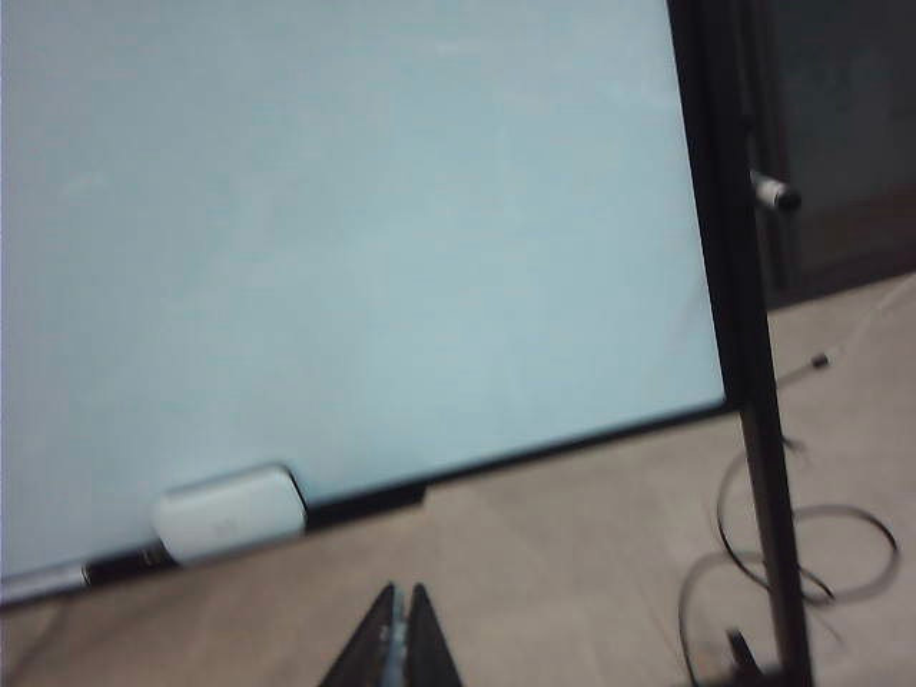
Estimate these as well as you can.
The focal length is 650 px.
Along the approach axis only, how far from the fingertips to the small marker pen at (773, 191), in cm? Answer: 38.2 cm
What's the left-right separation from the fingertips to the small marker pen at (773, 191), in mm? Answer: Right by 213 mm
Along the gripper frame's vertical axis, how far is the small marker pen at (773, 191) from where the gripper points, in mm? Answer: Down by 66 mm
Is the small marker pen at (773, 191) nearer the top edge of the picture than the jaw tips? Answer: Yes
